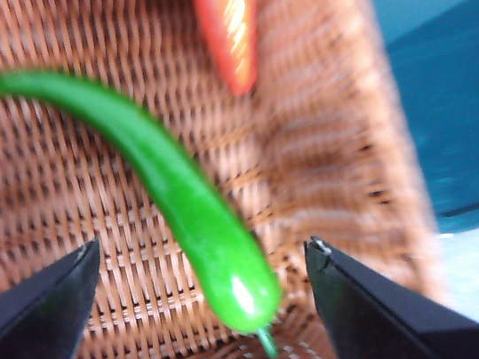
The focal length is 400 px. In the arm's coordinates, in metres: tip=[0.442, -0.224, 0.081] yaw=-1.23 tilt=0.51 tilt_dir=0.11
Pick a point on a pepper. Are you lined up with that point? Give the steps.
Pepper: pixel (172, 187)
Going straight down, the gripper lands at: (194, 247)
Gap right in the picture: about -0.009 m
Gap up in the picture: about 0.025 m
Picture right, in the arm's axes = (cos(yaw), sin(yaw)) = (cos(-1.23), sin(-1.23)) = (0.334, -0.942)
Picture up, in the arm's axes = (-sin(yaw), cos(yaw)) = (0.942, 0.334)
Move = gap right * picture right + gap up * picture up = -0.009 * (0.334, -0.942) + 0.025 * (0.942, 0.334) = (0.021, 0.017) m
New position = tip + move = (0.442, -0.224) + (0.021, 0.017) = (0.463, -0.207) m
Distance to move = sqrt(0.021^2 + 0.017^2) = 0.027 m
Lined up (within 0.02 m)? 0.027 >= 0.02, so no
